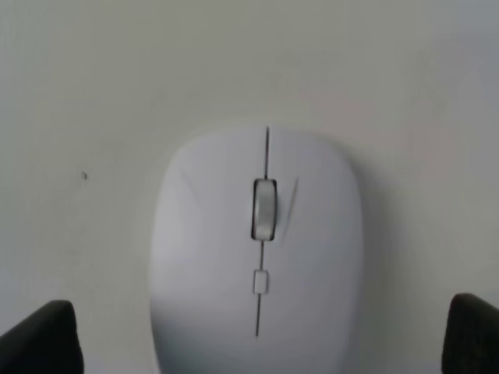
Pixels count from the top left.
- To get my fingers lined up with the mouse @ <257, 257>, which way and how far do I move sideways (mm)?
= left 2
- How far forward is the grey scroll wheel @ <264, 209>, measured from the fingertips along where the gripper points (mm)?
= 22
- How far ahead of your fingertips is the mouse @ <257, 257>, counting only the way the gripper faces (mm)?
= 17
